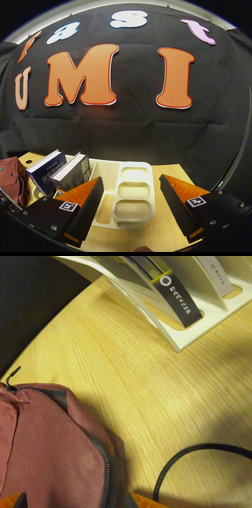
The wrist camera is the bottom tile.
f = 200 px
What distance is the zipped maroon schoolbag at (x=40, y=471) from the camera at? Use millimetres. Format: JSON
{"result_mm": 165}
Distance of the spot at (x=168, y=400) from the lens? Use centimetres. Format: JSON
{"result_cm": 21.8}
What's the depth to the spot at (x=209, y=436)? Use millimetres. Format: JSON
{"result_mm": 174}
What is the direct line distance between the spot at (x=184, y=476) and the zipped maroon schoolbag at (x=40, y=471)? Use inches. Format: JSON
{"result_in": 5.7}
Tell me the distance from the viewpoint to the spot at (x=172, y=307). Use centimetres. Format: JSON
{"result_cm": 20.6}
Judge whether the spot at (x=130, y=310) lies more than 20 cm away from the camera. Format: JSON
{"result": true}
